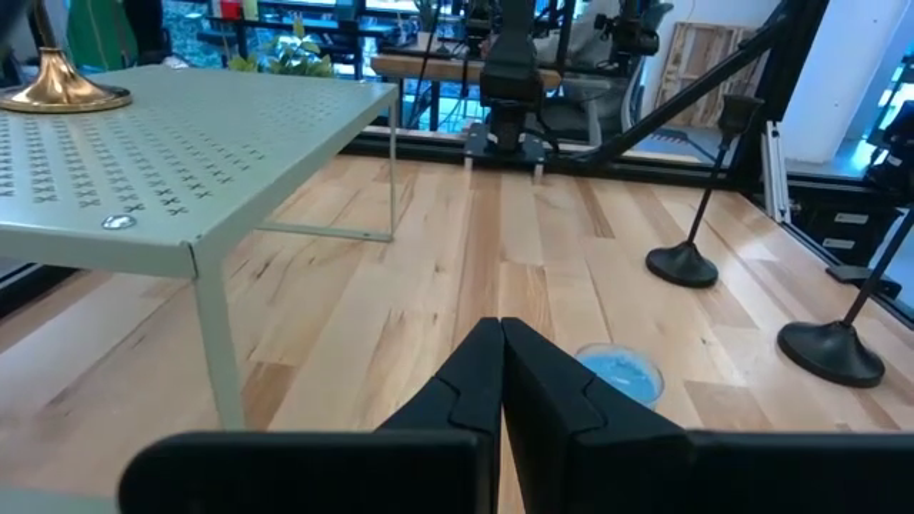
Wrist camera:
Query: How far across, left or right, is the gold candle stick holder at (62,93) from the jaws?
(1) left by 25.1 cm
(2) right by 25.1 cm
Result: (1)
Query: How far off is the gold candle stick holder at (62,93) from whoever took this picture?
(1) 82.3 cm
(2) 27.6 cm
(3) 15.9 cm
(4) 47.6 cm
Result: (2)
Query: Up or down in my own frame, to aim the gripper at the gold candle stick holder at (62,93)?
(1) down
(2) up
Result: (2)
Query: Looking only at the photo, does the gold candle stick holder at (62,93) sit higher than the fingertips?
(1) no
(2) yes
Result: (2)
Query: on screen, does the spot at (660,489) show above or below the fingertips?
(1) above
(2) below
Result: (2)
